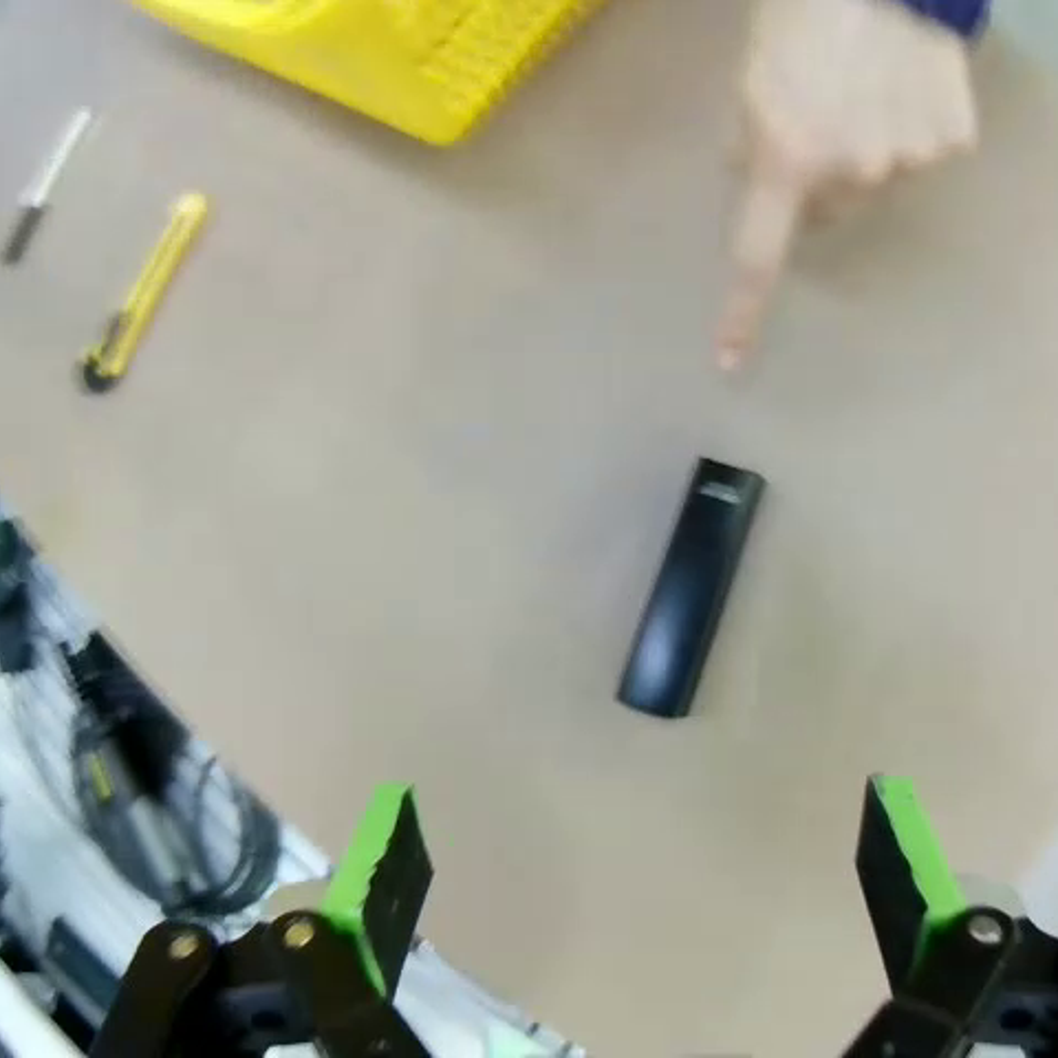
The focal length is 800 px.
The stapler seen at <691, 585>: how long? A rough figure will do.

Approx. 11 cm.

How far from the camera would you say the stapler seen at <691, 585> is? A rough figure will do.

Approx. 33 cm.

How wide does the hand have to open to take the stapler seen at <691, 585>? A rough figure will do.

Approx. 3 cm.

